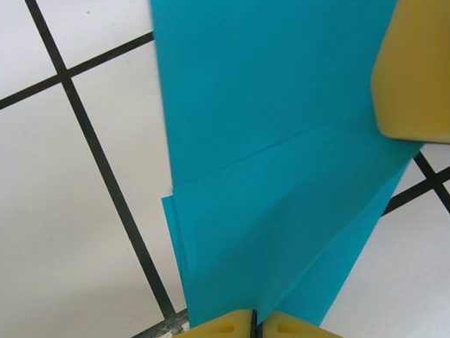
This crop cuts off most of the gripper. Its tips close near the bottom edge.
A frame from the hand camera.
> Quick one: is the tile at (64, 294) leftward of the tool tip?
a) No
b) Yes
b)
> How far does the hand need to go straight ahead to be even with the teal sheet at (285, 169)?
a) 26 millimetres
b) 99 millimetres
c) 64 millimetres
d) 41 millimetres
d)
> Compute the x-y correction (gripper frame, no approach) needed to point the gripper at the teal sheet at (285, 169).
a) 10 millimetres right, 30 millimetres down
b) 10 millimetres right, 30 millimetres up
b)
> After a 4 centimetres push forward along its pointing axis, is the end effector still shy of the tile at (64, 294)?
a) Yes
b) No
b)
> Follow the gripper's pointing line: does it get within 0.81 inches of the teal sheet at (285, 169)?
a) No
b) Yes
a)
